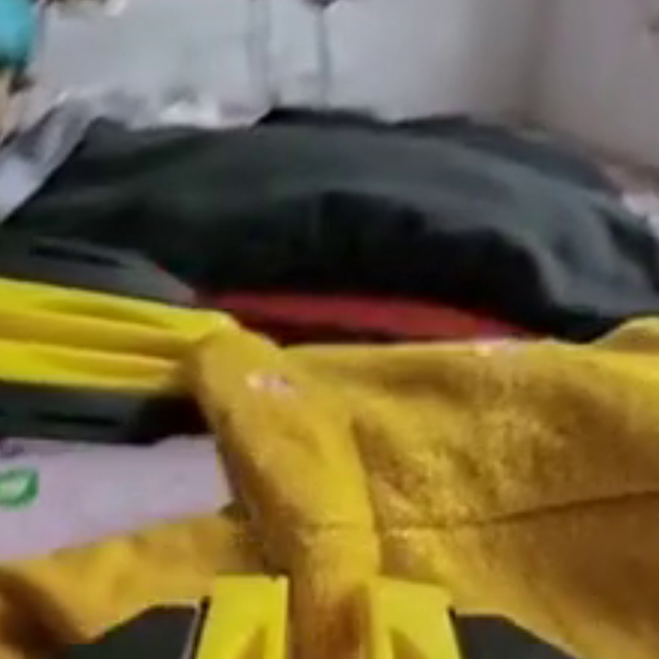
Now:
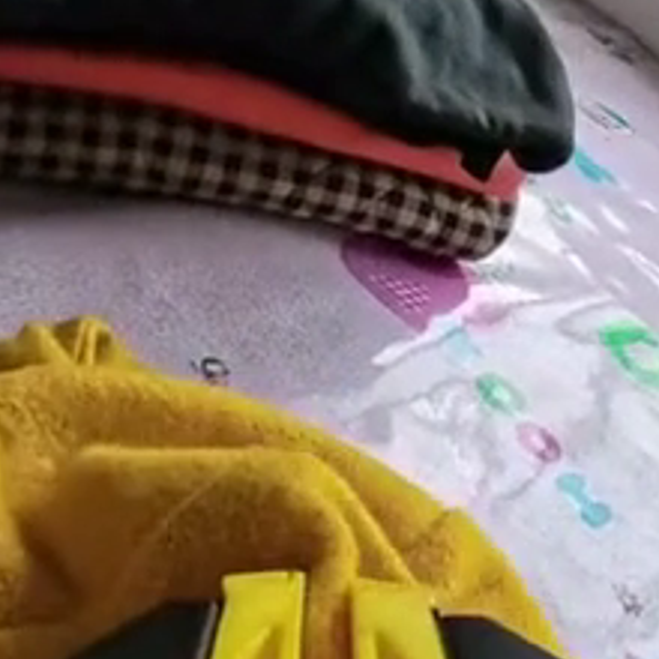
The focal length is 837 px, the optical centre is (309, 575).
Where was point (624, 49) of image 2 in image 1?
out of view
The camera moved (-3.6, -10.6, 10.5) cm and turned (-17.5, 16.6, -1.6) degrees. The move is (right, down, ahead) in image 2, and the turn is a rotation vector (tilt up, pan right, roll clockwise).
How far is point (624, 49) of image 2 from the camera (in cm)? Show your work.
Match in image 1: out of view, so can't triangulate
Depth ≈ 142.0 cm
